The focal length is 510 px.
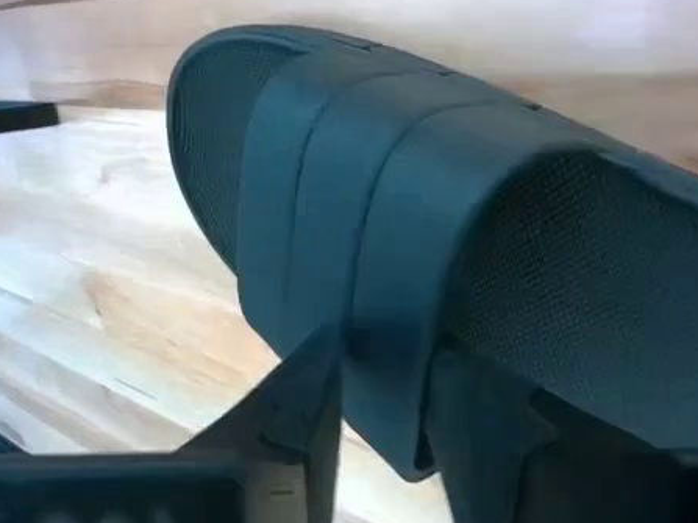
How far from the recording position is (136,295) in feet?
0.882

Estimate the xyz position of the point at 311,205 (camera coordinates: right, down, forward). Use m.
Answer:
(-0.008, -0.013, 0.115)

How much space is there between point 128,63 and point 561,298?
0.616 feet

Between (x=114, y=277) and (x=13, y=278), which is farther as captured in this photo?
(x=13, y=278)

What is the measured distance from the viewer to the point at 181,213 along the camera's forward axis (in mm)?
224

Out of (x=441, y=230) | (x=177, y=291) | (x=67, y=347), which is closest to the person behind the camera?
(x=441, y=230)

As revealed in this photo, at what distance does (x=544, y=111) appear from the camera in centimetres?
12.6

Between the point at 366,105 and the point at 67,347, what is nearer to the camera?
the point at 366,105

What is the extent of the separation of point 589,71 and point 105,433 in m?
0.370

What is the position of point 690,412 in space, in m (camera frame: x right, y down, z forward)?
(0.084, 0.037, 0.125)

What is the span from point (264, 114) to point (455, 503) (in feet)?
0.305

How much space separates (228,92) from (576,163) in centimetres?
10.9

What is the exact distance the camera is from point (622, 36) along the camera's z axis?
0.383ft

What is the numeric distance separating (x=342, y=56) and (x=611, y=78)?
6.6cm

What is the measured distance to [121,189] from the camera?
0.795ft

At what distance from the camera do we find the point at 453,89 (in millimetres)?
118

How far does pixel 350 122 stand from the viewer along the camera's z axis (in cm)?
10.6

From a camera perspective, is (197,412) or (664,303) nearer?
(664,303)

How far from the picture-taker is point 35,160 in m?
0.274

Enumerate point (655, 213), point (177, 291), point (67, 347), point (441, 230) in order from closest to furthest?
point (441, 230), point (655, 213), point (177, 291), point (67, 347)

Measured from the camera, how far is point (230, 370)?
0.248 meters

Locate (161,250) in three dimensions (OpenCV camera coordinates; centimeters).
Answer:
(-8.9, -0.5, 24.2)

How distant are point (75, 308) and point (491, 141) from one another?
29.6 centimetres
